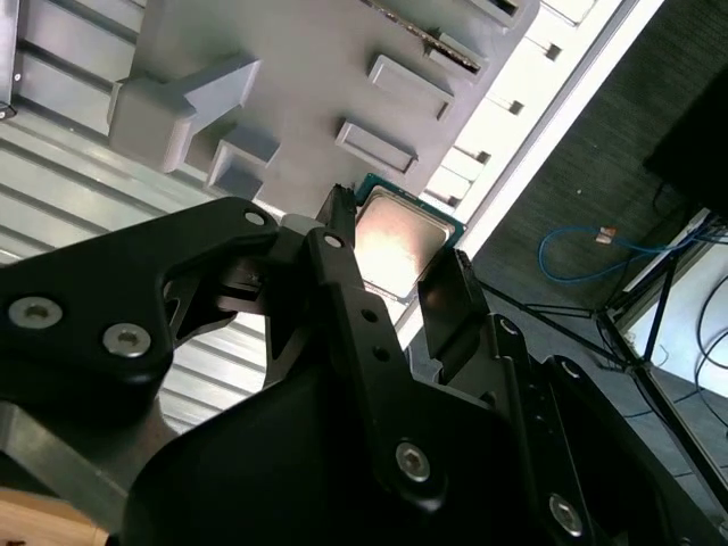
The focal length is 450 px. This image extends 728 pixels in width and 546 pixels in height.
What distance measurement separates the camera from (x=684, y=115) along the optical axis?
109.3 centimetres

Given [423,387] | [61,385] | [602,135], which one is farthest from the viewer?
[602,135]

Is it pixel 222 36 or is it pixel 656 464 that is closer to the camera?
pixel 656 464

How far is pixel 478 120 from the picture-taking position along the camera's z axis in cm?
31.4

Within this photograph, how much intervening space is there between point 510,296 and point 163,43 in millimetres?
1284

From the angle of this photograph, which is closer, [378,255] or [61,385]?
[61,385]

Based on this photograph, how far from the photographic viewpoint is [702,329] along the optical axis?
1.282 metres

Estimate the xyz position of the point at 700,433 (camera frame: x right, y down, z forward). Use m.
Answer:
(1.266, 0.614, 1.672)

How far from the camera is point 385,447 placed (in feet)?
0.206

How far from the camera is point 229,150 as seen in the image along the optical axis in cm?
28.8

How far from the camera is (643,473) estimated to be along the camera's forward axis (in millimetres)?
87

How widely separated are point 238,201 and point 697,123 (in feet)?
4.430

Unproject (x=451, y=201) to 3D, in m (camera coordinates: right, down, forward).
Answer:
(0.069, -0.053, 0.351)

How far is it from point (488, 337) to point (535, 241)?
1.285 m

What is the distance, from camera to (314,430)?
0.224 feet

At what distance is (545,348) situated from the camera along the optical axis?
1500 millimetres

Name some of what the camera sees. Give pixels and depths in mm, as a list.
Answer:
- fixture [308,68]: 296 mm
- cpu [400,241]: 149 mm

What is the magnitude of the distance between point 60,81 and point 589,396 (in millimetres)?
375
